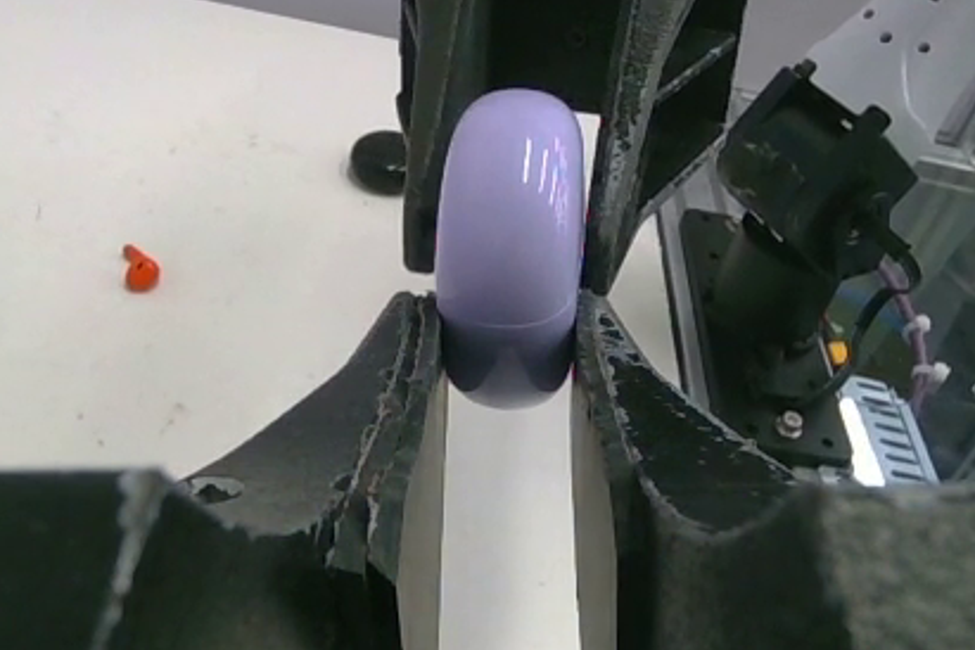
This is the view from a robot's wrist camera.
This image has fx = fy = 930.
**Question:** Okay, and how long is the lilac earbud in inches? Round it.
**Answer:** 2

